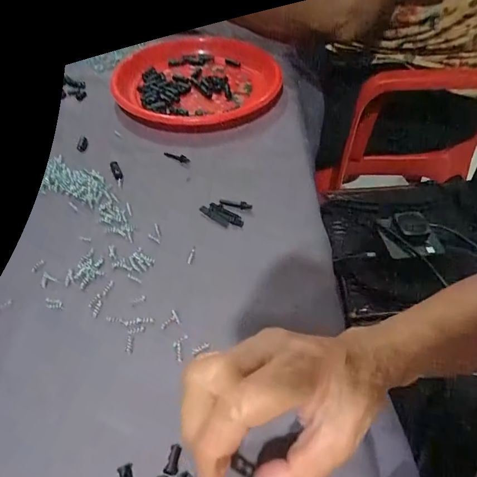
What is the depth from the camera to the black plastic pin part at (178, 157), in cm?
47.4
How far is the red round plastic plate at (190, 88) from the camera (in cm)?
55.8
